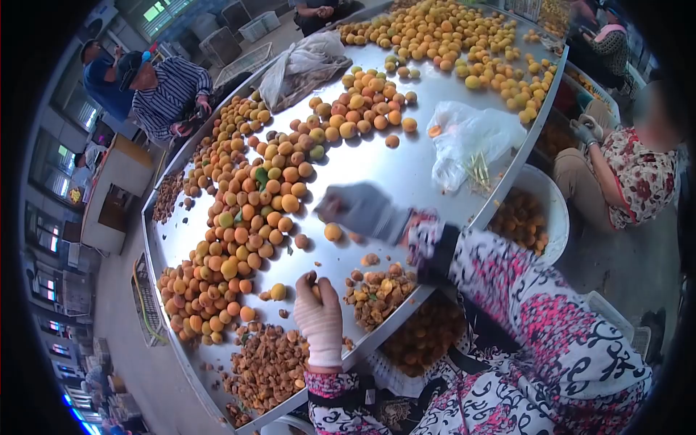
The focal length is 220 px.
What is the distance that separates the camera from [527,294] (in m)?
0.196

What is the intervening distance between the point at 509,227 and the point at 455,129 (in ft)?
1.162

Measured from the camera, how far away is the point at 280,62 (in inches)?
25.95

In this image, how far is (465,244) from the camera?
0.259m

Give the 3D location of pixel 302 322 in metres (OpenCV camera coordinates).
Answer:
(-0.086, 0.157, 0.317)

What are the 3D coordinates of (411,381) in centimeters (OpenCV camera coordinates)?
(19.1, 56.7, 63.1)

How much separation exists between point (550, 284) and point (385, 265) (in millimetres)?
322

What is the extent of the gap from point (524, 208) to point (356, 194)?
605mm

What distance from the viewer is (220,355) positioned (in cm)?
46.5

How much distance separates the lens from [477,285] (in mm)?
246

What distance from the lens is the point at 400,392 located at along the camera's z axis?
0.506 metres

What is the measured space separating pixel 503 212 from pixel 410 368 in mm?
624

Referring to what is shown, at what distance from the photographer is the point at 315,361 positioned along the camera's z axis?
29.3cm

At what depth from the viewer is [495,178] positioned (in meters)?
0.443

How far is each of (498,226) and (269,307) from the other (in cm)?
68.7

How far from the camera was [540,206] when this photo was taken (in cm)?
51.9

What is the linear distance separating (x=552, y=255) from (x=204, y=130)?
4.422 ft

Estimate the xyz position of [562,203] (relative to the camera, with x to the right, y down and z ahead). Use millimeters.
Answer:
(585, -55, 428)
